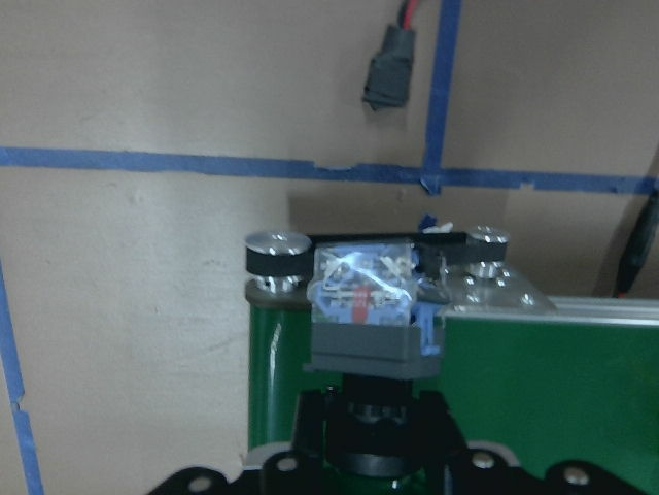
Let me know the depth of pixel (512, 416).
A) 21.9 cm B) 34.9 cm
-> A)
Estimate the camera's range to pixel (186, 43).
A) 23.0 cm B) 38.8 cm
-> A)
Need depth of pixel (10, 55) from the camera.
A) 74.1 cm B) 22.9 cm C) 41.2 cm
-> B)
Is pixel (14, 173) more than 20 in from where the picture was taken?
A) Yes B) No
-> B)
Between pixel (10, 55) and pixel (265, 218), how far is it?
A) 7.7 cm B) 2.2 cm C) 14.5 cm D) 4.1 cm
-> C)
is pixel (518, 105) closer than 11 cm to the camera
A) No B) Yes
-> A)
